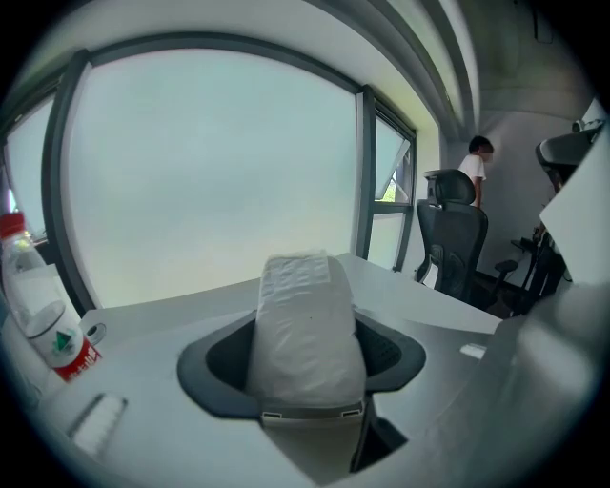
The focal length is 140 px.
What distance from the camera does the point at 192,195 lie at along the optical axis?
0.470 metres

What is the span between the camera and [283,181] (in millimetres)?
671

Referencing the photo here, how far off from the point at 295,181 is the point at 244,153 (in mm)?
282

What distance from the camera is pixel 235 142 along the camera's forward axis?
0.504 meters

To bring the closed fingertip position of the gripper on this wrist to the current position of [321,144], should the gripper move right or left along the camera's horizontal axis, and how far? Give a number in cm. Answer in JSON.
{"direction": "right", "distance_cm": 7.9}

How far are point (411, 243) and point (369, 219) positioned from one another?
38.30 inches

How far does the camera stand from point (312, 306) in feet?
0.294

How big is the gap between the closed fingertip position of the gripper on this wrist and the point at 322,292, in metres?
0.023

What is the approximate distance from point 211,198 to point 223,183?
0.081 m

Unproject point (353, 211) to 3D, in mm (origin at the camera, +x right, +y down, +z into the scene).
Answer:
(340, -218, 1007)

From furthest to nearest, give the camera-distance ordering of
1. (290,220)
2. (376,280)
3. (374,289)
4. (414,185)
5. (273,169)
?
1. (414,185)
2. (290,220)
3. (273,169)
4. (376,280)
5. (374,289)

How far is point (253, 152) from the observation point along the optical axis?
0.556 metres

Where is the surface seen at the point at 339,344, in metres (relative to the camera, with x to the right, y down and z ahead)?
(0.019, 0.061, 0.072)

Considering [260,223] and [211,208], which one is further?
[260,223]

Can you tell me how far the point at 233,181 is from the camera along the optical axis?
1.800 ft

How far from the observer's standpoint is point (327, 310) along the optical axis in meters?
0.087

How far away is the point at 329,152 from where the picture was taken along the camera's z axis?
773mm

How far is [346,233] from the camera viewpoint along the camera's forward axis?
1026 mm

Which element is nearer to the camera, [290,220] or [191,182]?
[191,182]

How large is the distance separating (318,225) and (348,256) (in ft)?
1.373

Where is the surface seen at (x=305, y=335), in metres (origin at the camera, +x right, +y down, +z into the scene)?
(-0.001, 0.056, 0.076)

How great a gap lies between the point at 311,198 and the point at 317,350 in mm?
775

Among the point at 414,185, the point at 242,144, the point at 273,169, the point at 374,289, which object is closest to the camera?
the point at 374,289

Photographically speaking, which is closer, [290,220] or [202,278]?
[202,278]

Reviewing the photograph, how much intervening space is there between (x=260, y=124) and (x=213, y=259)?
0.652 meters

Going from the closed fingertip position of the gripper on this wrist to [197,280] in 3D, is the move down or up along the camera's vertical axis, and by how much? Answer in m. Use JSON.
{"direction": "down", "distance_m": 0.129}

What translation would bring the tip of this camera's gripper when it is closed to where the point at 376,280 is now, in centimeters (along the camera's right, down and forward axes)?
(16.4, 4.5, 21.9)
